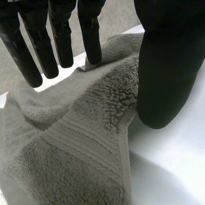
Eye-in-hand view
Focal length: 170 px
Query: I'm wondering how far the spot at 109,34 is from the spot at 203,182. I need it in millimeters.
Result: 830 millimeters.
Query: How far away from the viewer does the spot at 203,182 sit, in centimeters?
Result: 14.5 centimeters.
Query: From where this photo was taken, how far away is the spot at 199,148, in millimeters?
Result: 174 millimeters.
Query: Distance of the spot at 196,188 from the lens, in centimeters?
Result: 14.2 centimeters.
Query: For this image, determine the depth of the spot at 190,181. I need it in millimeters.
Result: 149 millimeters.
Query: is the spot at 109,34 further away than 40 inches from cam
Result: No.
